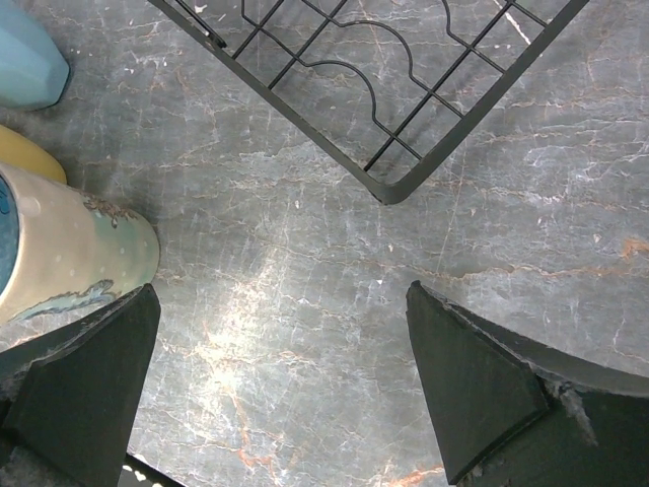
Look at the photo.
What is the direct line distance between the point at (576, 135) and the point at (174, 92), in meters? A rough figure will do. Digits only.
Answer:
0.29
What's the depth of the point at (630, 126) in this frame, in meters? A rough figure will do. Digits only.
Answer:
0.28
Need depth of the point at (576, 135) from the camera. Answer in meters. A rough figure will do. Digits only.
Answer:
0.29
